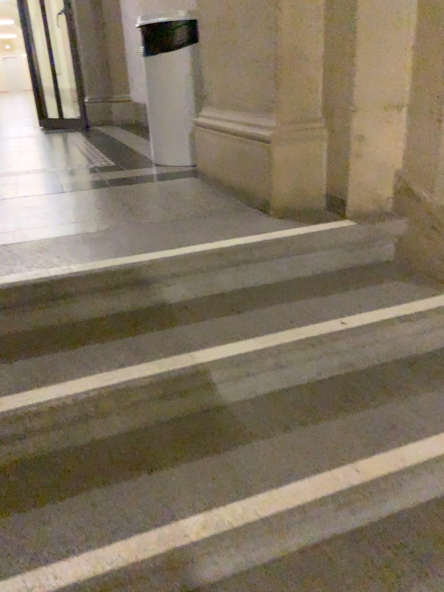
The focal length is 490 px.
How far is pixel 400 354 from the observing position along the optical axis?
1.37 meters

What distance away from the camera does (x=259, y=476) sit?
1.00 metres

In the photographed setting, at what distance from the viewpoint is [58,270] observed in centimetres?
126

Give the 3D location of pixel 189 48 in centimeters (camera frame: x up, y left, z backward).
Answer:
(114, 15, -233)

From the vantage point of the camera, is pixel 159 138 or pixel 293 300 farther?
pixel 159 138

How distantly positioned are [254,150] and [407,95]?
493 mm

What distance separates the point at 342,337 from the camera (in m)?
1.26

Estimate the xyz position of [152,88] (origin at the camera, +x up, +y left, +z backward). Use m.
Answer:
(1.06, 0.36, -2.58)

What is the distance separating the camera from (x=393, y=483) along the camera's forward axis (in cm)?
102

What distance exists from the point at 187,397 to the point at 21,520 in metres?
0.43

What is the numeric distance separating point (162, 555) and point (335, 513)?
38 cm

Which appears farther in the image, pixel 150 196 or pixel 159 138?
pixel 159 138

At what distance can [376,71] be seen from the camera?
56.5 inches

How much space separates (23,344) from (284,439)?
0.68 meters

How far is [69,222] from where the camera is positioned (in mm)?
1698

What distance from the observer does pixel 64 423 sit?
3.54 feet

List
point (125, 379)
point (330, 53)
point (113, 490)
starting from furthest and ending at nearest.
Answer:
1. point (330, 53)
2. point (125, 379)
3. point (113, 490)

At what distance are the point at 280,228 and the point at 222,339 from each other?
1.44ft

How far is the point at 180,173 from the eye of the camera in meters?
2.39

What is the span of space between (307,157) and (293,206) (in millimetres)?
164

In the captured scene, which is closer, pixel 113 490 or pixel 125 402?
pixel 113 490

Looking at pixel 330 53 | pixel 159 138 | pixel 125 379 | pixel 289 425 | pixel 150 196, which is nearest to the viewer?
pixel 125 379

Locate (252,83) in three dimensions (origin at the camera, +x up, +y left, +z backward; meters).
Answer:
(0.69, -0.10, -1.64)
